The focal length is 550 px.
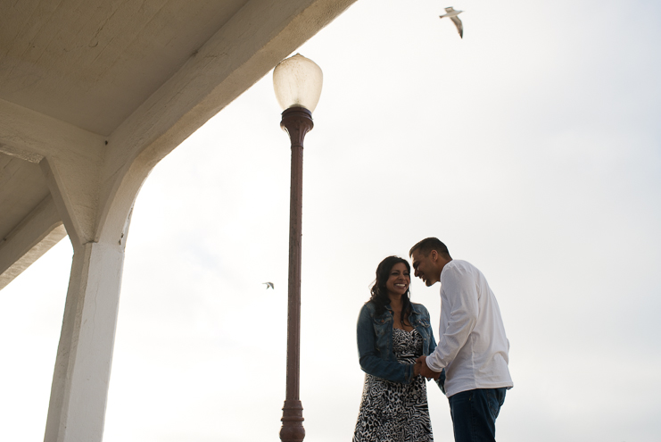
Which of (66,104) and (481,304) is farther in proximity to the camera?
(66,104)

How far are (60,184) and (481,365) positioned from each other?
3.79m

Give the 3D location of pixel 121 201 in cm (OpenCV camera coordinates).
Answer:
(-175, -16, 460)

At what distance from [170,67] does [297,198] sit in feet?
6.06

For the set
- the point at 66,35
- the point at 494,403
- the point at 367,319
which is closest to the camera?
the point at 494,403

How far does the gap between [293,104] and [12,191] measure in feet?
14.5

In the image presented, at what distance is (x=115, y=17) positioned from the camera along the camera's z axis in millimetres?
3738

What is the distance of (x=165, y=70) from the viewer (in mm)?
4242

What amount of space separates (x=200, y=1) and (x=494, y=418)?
120 inches

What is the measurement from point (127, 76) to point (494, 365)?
11.3 ft

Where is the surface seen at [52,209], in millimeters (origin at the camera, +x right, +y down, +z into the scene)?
(-3162, -132, 6227)

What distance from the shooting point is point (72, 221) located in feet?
15.0

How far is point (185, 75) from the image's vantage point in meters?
4.12

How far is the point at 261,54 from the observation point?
3.46 m

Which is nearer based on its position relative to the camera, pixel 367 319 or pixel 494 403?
pixel 494 403

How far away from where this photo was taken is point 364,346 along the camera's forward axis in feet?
9.91

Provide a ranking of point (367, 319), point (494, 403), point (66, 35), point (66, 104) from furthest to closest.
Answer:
point (66, 104) → point (66, 35) → point (367, 319) → point (494, 403)

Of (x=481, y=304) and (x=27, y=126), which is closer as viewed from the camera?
(x=481, y=304)

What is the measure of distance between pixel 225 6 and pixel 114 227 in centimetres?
210

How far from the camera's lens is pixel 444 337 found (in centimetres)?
263

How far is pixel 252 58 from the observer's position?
3498 mm

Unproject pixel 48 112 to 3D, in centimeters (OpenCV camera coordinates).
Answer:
(-242, -93, 470)

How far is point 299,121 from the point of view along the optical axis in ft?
10.9
